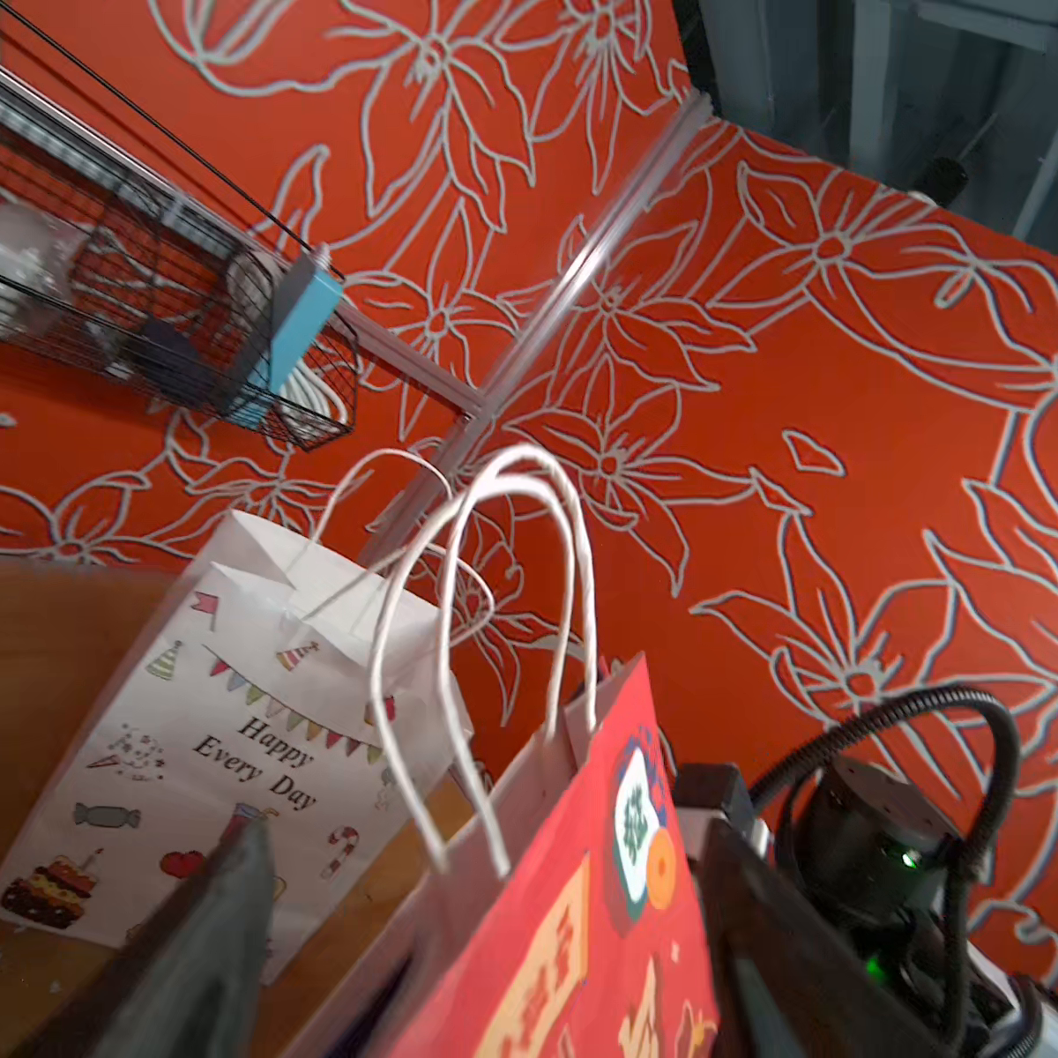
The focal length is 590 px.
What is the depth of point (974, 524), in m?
0.646
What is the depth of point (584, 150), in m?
0.843
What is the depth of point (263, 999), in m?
0.452
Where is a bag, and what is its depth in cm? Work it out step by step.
Location: (227, 733)
Edge pixels: (101, 697), (372, 860)
Size in pixels = sqrt((372 - 101)**2 + (860 - 697)**2) = 316 px
True size ~ 21.4 cm
Depth = focal length * true size / size in pixels = 590 * 21.4 / 316 = 40.0 cm
